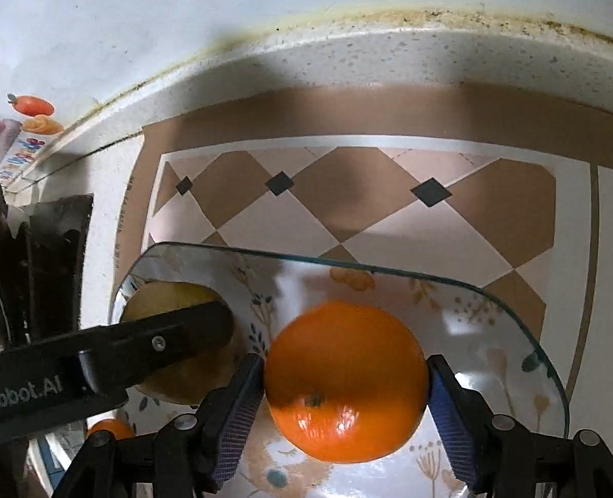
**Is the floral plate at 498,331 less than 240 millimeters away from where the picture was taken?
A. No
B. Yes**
B

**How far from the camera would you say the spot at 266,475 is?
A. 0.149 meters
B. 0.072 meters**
A

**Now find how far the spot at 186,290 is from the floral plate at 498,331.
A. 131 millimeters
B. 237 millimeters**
A

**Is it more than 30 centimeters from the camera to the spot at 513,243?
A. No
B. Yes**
A

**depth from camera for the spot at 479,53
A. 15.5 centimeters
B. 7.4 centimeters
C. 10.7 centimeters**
C

